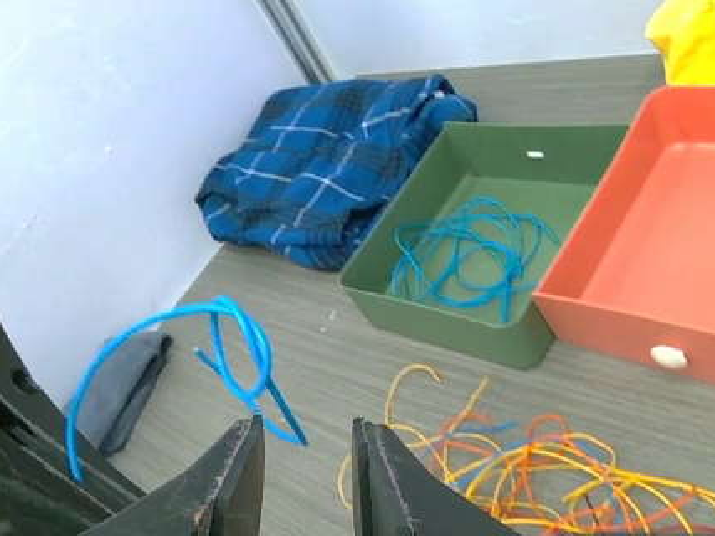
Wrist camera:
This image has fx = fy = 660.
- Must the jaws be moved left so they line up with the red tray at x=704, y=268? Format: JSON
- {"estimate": false}
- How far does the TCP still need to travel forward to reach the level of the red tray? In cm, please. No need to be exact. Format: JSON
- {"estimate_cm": 26}
